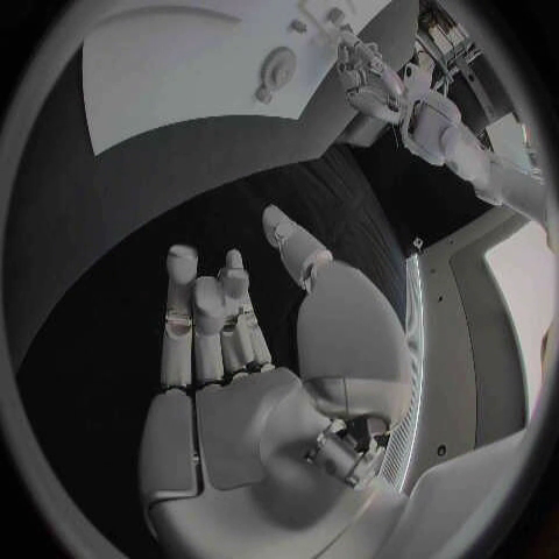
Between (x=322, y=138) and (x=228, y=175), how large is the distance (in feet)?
1.426

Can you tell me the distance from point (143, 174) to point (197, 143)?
90 millimetres

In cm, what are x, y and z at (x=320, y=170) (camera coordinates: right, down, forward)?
(57.5, -109.0, 175.9)

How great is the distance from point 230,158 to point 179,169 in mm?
116

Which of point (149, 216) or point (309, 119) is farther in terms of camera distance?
point (309, 119)

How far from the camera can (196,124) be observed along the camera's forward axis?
0.536 ft

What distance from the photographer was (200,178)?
0.880ft

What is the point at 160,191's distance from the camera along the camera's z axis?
8.12 inches

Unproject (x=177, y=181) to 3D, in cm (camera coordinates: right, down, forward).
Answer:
(-16.9, -13.6, 22.2)

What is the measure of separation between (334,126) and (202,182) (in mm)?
555

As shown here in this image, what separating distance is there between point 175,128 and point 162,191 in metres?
0.098

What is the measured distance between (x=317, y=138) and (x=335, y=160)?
2.076 metres

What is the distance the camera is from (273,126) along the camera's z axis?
288mm

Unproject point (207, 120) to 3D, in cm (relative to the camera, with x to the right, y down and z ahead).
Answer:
(-9.7, -18.4, 17.2)

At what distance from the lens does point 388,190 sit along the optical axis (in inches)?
105.82

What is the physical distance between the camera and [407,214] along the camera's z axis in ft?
9.001

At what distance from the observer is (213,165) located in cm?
26.7

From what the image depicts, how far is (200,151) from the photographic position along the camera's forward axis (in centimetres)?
21.3

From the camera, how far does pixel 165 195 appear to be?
0.734ft
